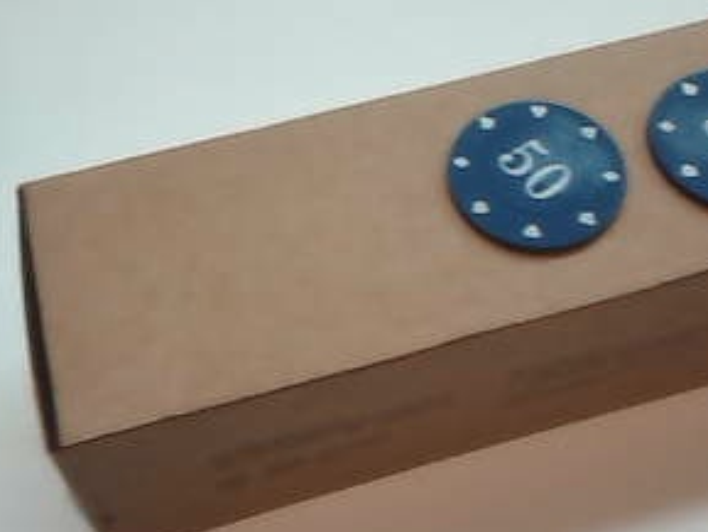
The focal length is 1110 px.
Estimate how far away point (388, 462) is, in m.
0.267
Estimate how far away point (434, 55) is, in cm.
34.8
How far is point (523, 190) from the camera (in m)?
0.239
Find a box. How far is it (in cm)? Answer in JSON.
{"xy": [273, 322], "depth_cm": 22.5}
